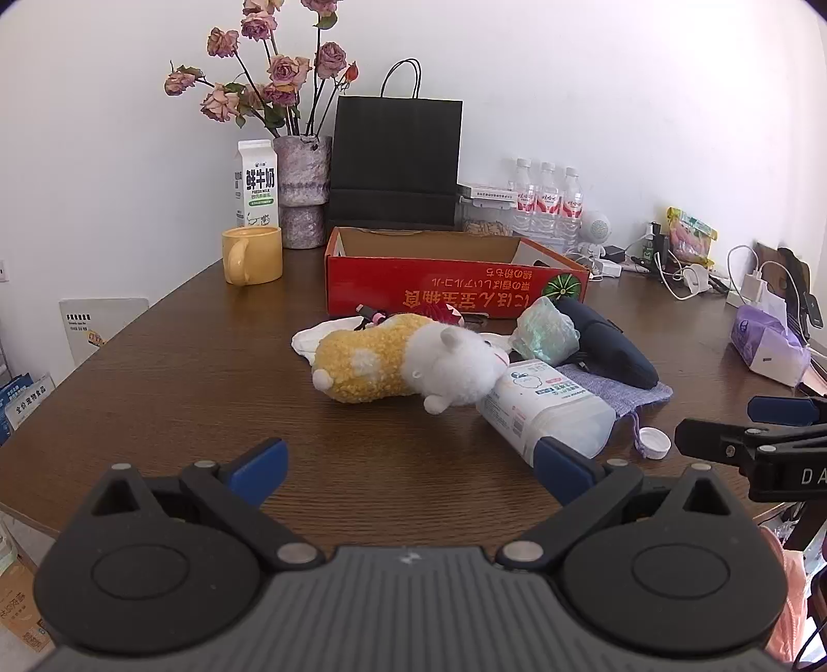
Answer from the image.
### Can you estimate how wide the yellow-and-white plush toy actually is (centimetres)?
5.9 centimeters.

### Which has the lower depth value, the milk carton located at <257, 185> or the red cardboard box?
The red cardboard box.

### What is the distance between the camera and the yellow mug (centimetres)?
51.8 centimeters.

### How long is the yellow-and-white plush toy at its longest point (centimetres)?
13.0 centimeters.

